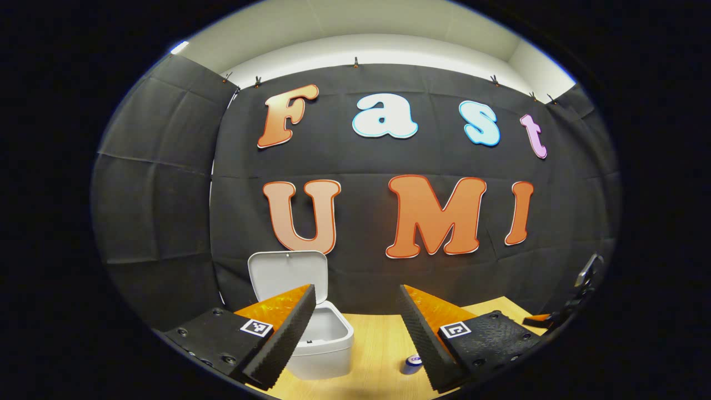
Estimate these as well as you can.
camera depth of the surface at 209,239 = 61.7cm.
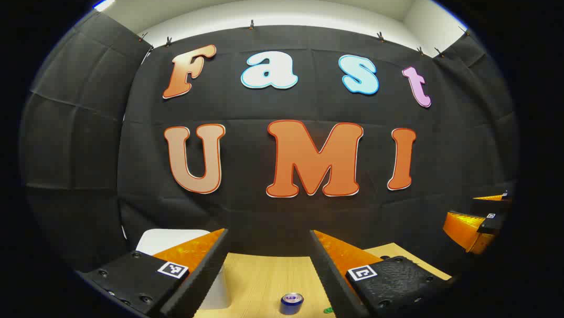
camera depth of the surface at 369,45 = 38.1cm.
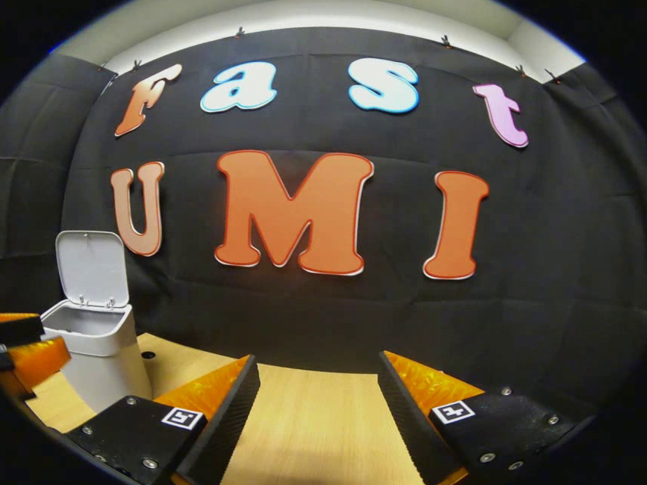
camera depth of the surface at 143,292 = 60.8cm.
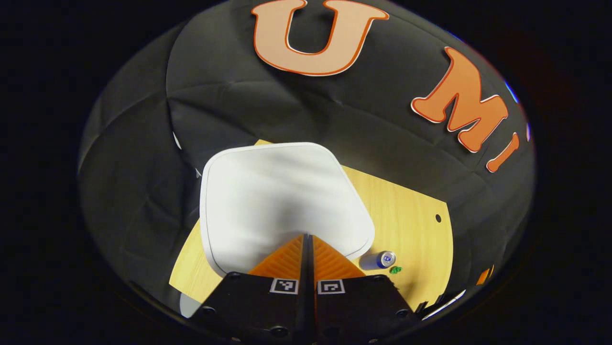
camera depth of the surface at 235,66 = 30.0cm.
